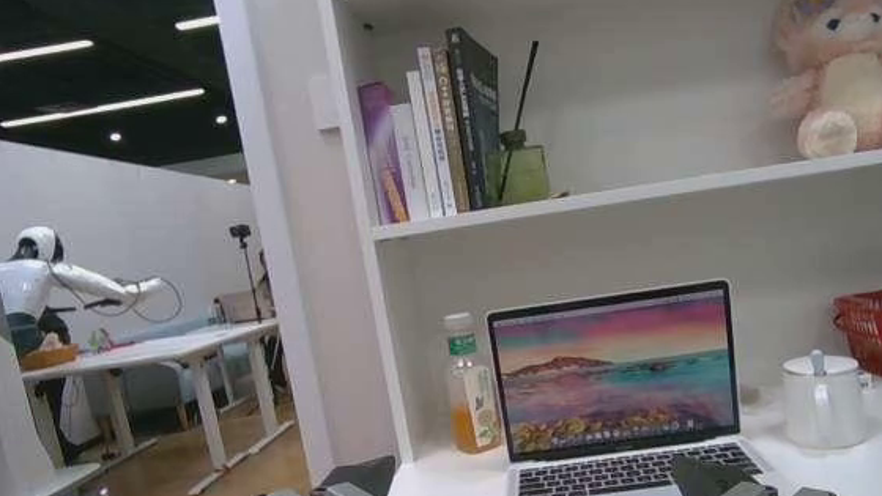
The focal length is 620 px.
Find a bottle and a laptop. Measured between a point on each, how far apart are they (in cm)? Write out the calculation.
Bottle: at (471, 384), depth ≈ 89.1 cm
Laptop: at (618, 384), depth ≈ 78.3 cm
Gap across the image ≈ 19.0 cm
Depth gap = 89.1 - 78.3 = 10.8 cm
Straight-line distance = sqrt(gap across the image^2 + depth gap^2) = sqrt(19.0^2 + 10.8^2) = 21.9 cm
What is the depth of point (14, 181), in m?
3.757
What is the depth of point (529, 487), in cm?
73.4
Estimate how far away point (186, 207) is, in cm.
526.6
